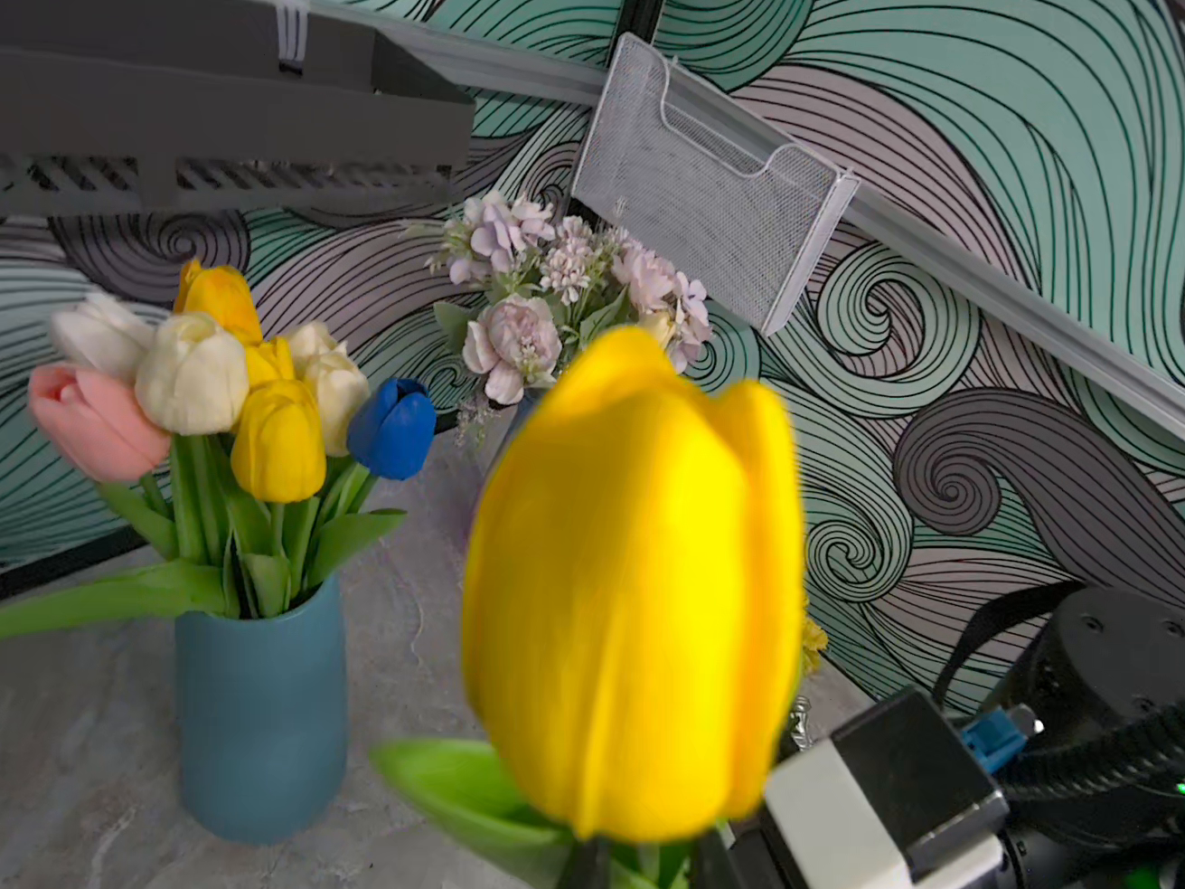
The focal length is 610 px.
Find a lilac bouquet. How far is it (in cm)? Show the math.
Pixel: (570, 278)
Opposite edges: (436, 313), (671, 263)
Size in pixels = sqrt((671 - 436)^2 + (313 - 263)^2) = 240 px
Real size ≈ 19.8 cm
Distance = focal length * real size / size in pixels = 610 * 19.8 / 240 = 50.3 cm
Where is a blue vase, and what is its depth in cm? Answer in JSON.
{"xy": [263, 712], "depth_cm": 32.9}
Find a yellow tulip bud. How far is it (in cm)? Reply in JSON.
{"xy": [227, 282], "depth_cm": 26.0}
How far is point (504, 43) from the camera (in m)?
0.549
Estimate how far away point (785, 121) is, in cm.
62.3
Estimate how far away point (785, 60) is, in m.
0.604
